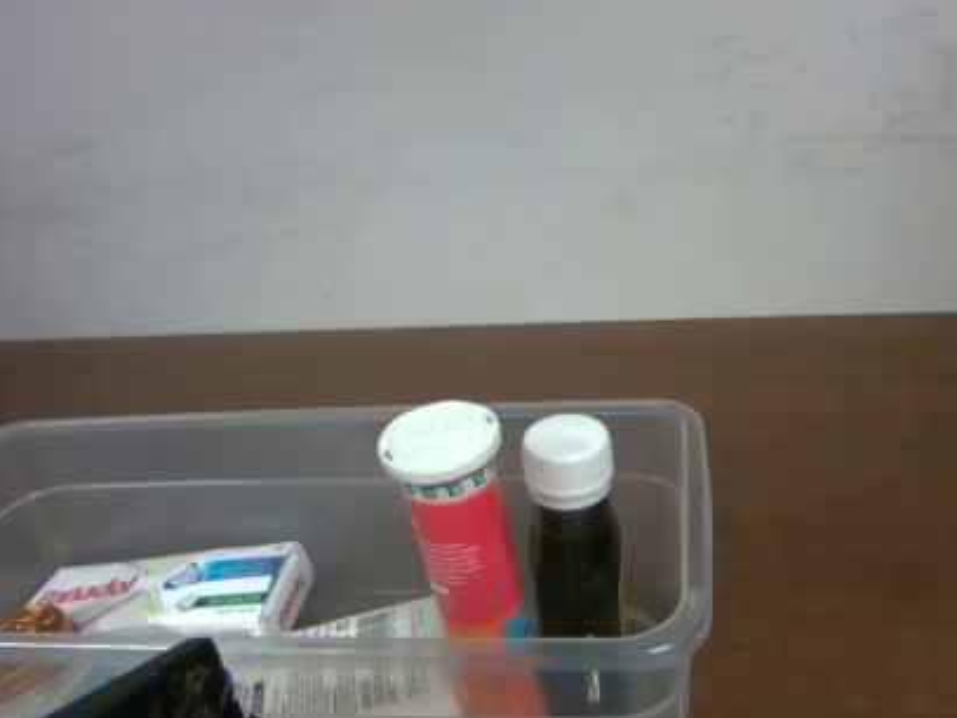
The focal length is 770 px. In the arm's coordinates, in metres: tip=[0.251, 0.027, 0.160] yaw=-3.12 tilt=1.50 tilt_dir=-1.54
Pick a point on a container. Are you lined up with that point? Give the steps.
Container: pixel (52, 495)
Where the gripper would land if lowered straight down: below the image
Gap right in the image: about -0.271 m
Gap up in the image: about 0.228 m
Image right, in the arm's axes = (cos(yaw), sin(yaw)) = (cos(-3.12), sin(-3.12)) = (-1.000, -0.022)
Image up, in the arm's axes = (-sin(yaw), cos(yaw)) = (0.022, -1.000)
Move = gap right * image right + gap up * image up = -0.271 * (-1.000, -0.022) + 0.228 * (0.022, -1.000) = (0.276, -0.222) m
Target = tip + move = (0.251, 0.027) + (0.276, -0.222) = (0.527, -0.195) m
Distance to move = sqrt(0.276^2 + (-0.222)^2) = 0.354 m
Lined up (within 0.02 m)? 0.354 >= 0.02, so no
